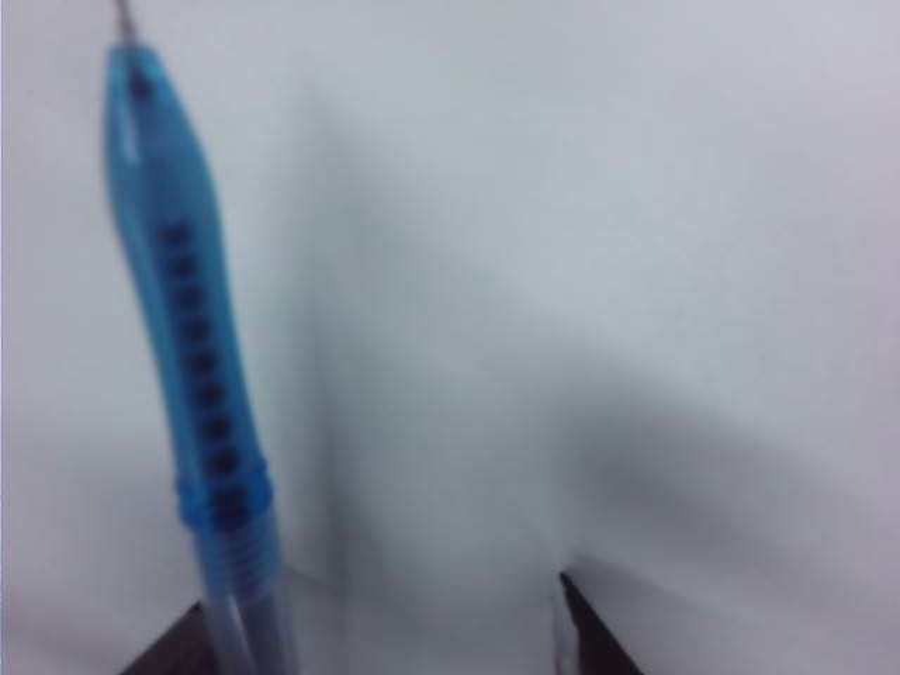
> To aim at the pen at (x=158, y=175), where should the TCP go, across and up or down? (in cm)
Left: 3.1 cm, up: 5.5 cm
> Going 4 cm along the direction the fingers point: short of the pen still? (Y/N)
N
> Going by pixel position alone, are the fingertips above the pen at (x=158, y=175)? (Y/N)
N
